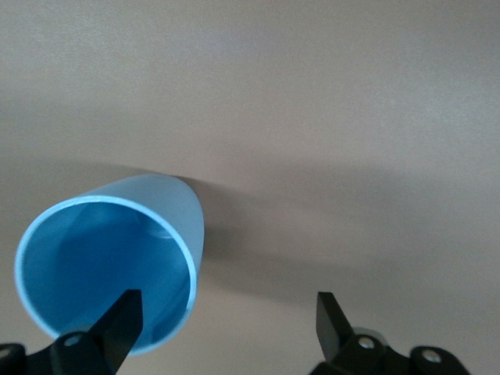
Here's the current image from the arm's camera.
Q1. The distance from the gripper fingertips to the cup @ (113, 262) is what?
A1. 82 millimetres

